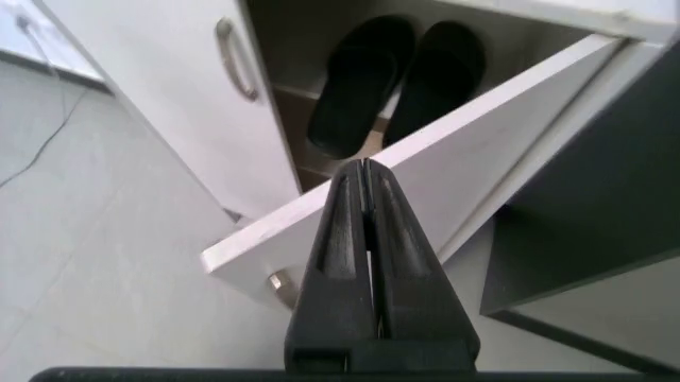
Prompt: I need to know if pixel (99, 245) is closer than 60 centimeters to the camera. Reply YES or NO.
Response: NO

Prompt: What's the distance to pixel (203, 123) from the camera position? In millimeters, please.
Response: It's about 458 millimeters away.

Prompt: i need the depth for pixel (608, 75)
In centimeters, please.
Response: Around 24.9 centimeters.

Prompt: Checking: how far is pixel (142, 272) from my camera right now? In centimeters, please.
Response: Pixel (142, 272) sits about 112.4 centimeters away.

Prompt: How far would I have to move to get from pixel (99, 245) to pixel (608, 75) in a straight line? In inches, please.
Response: Roughly 55.7 inches in a straight line.

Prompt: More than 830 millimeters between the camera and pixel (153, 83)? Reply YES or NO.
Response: NO

